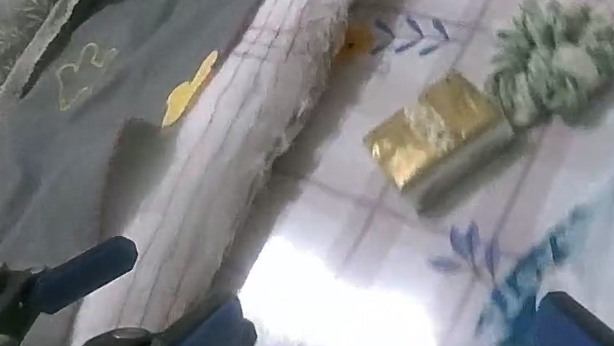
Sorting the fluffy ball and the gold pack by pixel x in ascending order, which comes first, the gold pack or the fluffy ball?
the gold pack
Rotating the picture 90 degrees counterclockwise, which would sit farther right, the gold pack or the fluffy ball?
the gold pack
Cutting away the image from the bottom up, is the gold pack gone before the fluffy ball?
yes
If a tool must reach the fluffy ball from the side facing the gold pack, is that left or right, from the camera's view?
left
